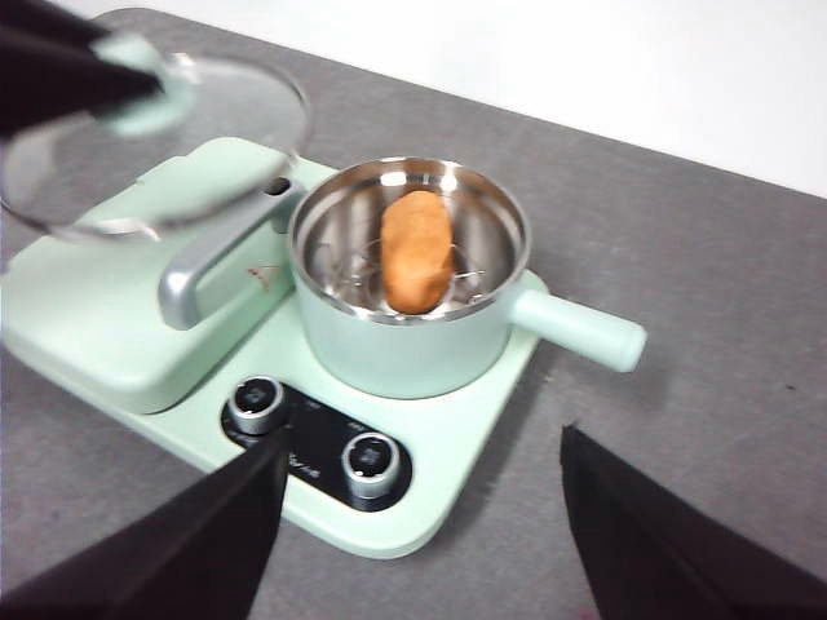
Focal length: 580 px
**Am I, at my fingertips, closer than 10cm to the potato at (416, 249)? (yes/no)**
No.

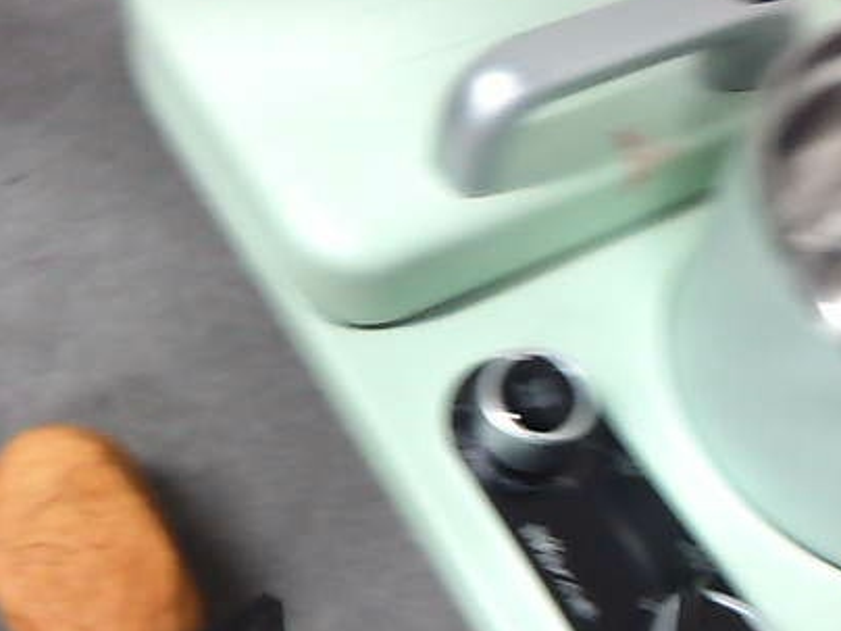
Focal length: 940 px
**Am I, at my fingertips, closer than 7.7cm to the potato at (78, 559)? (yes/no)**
No.

